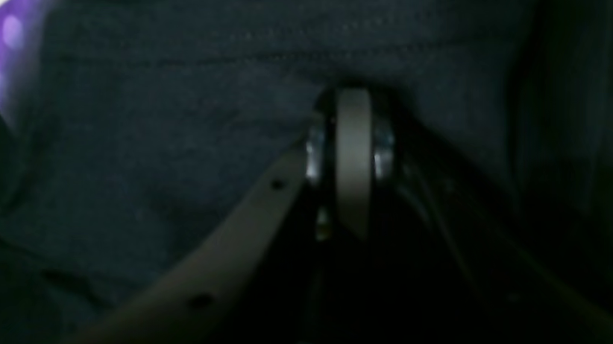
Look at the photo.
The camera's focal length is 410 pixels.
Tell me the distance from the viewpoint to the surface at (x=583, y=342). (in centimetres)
The camera is separated from the surface at (x=583, y=342) by 4.8cm.

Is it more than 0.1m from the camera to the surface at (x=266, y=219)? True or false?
false

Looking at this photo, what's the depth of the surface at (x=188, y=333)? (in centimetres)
Measured from the camera, the surface at (x=188, y=333) is 5.5cm away.

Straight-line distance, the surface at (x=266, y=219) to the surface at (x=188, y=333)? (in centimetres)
Going straight from the surface at (x=266, y=219) to the surface at (x=188, y=333) covers 2.6cm.

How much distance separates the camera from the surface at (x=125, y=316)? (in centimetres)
The surface at (x=125, y=316) lies at roughly 5.9cm from the camera.

